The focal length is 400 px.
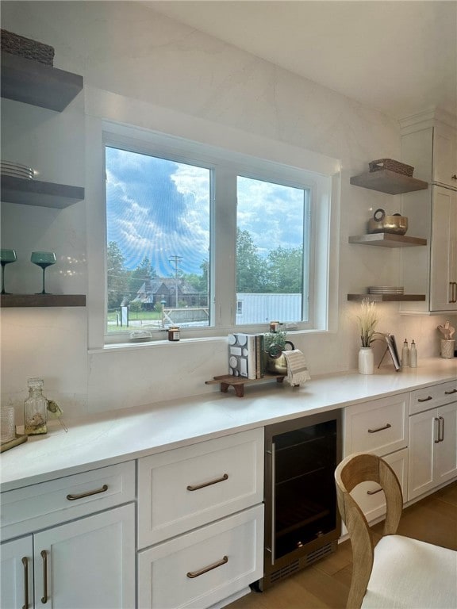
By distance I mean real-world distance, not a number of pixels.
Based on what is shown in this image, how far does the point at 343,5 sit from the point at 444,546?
2881 millimetres

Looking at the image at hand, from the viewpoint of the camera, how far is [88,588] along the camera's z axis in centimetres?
134

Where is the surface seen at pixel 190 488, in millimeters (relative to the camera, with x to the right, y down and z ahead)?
(-150, 733, 1573)

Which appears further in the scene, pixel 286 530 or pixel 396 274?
pixel 396 274

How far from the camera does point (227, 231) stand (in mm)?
2482

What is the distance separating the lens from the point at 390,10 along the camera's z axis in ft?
6.37

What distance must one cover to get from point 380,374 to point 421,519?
3.02 feet

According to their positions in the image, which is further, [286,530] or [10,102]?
[286,530]

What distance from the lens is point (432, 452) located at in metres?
2.66

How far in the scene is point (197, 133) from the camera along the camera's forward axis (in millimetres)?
2160

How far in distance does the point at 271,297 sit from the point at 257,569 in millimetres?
1571

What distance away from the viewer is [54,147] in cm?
171

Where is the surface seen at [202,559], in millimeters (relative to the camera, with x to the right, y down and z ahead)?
(-105, 1044, 1620)

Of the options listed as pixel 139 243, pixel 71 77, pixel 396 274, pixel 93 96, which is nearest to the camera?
pixel 71 77

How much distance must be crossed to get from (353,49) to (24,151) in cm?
187

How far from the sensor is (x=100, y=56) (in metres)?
1.82

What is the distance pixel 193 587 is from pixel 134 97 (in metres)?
2.20

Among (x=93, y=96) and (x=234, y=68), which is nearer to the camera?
(x=93, y=96)

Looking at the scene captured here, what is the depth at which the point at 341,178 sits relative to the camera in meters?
2.84

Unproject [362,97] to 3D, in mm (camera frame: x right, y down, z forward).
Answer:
(958, -1478, 2820)

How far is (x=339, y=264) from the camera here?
2865 millimetres

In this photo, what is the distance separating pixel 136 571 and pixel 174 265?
4.82 ft

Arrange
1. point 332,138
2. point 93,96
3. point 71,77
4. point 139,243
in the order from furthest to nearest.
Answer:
point 332,138 > point 139,243 > point 93,96 > point 71,77
